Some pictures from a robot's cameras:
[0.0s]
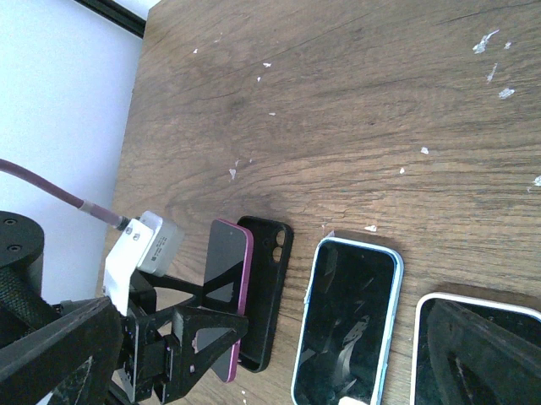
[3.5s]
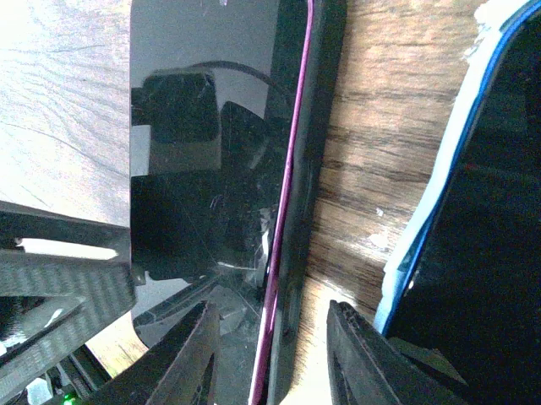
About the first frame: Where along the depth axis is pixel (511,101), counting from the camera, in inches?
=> 8.9 in.
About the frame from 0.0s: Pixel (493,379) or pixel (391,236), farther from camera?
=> Pixel (391,236).
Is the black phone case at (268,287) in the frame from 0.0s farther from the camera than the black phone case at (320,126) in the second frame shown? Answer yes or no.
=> Yes.
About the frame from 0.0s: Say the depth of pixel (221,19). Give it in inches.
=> 19.5 in.
